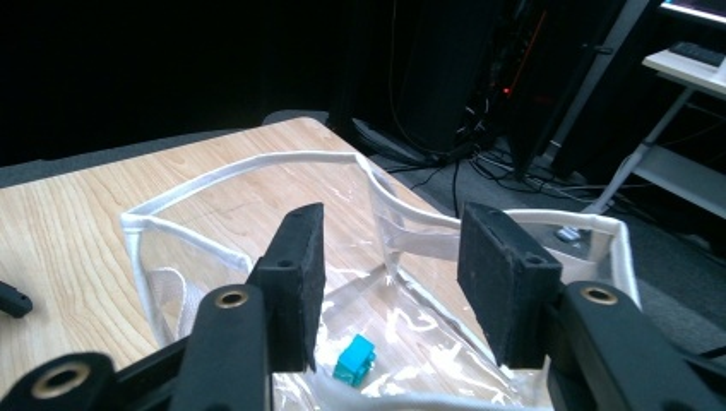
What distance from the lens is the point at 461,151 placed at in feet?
6.208

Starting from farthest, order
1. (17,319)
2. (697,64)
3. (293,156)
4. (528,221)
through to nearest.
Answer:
(697,64) > (17,319) > (293,156) > (528,221)

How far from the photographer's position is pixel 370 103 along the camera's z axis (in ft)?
5.653

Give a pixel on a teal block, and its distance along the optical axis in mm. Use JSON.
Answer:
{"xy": [355, 360], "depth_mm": 303}

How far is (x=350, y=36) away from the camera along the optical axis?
1452mm

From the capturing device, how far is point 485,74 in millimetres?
1894

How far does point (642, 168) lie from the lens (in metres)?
1.656

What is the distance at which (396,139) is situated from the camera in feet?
5.898

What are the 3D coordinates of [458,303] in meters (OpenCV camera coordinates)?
(0.103, 0.104, 0.400)

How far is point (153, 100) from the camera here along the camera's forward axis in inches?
49.93

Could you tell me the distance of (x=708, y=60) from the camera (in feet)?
4.133

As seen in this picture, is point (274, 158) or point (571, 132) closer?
point (274, 158)

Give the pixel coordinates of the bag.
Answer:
[257,168]

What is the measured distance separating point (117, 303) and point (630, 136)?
6.877 ft

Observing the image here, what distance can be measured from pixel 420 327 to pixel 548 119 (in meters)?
1.485

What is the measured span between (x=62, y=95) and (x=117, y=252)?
1.044 m

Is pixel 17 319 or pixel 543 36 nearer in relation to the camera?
pixel 17 319

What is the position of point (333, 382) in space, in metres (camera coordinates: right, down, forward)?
(-0.008, 0.051, 0.108)

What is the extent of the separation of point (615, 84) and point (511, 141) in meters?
0.523
